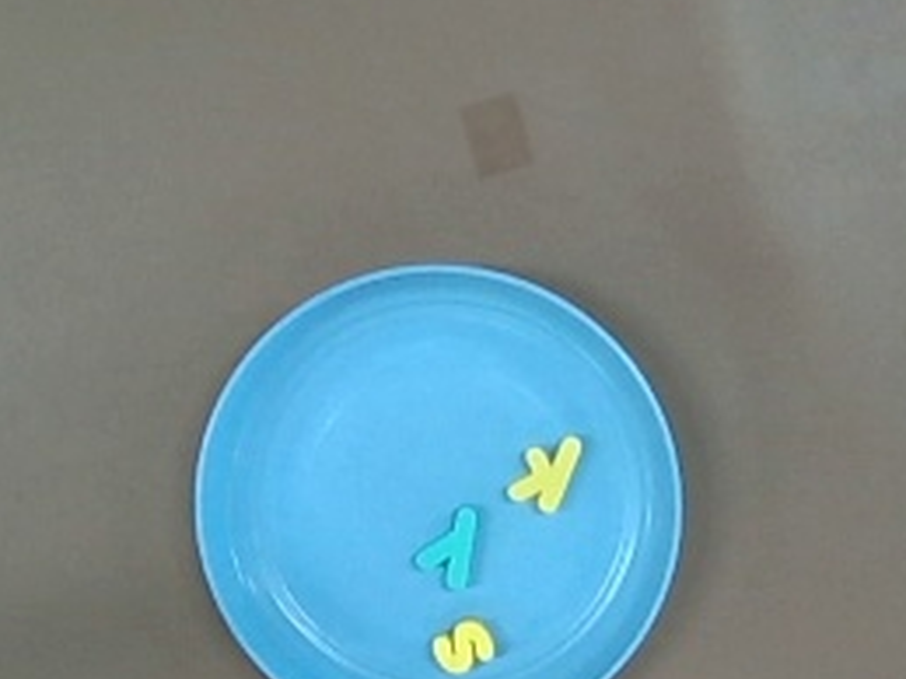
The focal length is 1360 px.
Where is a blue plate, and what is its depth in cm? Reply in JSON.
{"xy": [379, 537], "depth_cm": 57.3}
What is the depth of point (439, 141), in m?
0.559
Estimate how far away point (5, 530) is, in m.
0.577
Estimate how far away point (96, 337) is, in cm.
56.8
